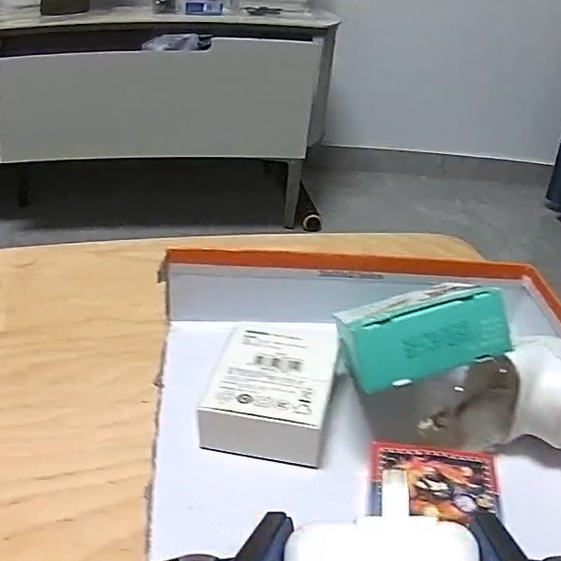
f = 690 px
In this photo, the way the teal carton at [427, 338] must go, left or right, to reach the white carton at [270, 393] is left.
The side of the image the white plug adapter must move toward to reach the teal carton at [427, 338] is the left.
